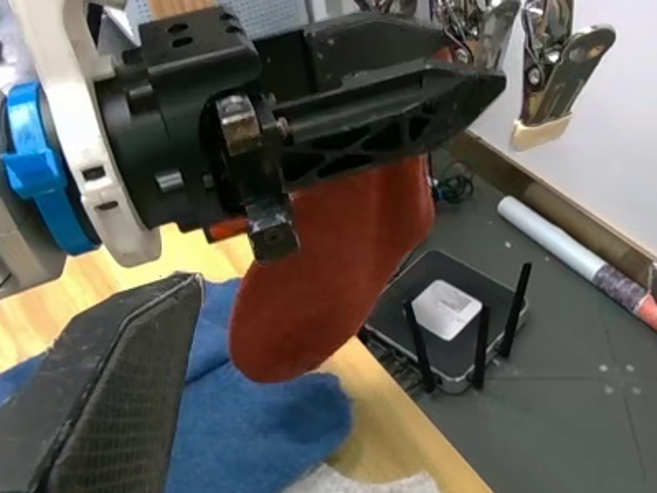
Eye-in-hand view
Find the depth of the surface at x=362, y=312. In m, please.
About 0.288 m.
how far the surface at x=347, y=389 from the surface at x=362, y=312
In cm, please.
Roughly 7.8 cm in a straight line.
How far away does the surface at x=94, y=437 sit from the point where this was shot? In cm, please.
The camera is 6.9 cm from the surface at x=94, y=437.
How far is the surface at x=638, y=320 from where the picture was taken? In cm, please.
About 110.0 cm.
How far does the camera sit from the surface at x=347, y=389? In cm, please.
It's 35.0 cm away.
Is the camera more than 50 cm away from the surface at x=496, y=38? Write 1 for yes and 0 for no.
0
